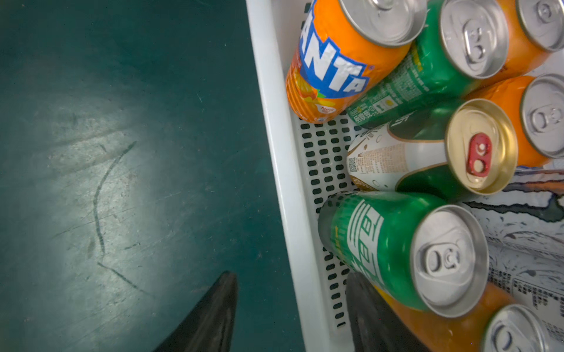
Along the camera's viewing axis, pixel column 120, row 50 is 20cm out.
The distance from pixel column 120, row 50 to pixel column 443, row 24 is 28cm.
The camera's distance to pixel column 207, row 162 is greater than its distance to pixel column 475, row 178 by 8cm.
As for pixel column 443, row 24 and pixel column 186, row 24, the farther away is pixel column 186, row 24.
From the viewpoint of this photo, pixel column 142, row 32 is 20cm away.
